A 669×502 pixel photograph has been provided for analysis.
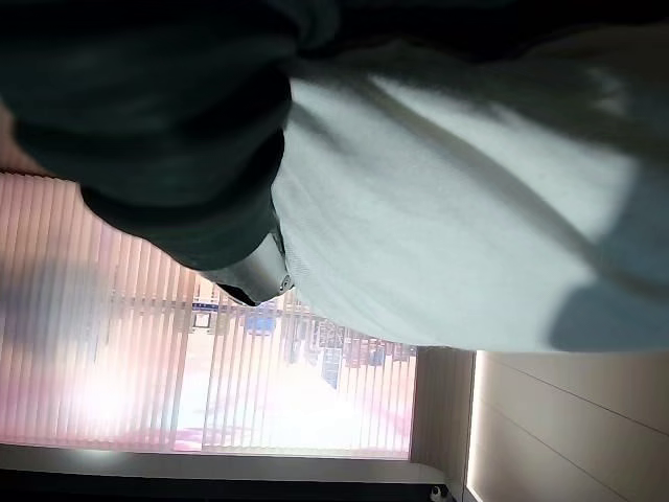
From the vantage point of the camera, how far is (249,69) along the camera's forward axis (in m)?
0.092

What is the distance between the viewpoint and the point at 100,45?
0.217 ft

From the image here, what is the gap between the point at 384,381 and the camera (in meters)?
1.766

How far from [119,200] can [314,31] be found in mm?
84

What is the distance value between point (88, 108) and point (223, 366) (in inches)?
68.91

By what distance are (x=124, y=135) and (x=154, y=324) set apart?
176.8 cm

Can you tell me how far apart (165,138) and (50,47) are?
2.8 cm

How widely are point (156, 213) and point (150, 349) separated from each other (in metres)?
1.762

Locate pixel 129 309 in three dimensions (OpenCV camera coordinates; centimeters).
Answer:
(-93.4, 20.7, 163.1)

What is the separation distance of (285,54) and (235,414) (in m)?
1.832

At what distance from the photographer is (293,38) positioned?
9.0 cm

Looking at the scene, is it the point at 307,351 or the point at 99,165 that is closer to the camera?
the point at 99,165

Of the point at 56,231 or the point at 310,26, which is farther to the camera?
the point at 56,231

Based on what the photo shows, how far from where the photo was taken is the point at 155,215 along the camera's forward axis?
118 millimetres

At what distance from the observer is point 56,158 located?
0.092 metres

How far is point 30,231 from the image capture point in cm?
159.7

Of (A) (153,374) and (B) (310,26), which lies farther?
(A) (153,374)

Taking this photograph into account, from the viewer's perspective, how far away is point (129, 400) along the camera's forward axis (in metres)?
1.621

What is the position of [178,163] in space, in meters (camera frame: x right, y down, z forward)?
(-0.040, -0.030, 0.095)

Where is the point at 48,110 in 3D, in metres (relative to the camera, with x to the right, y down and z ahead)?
(-0.064, -0.037, 0.078)

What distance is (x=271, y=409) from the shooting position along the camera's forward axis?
1705 millimetres
